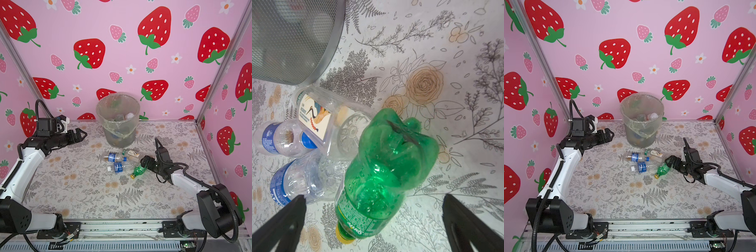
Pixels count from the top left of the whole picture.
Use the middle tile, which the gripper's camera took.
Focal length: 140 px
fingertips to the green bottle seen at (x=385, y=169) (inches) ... 0.9
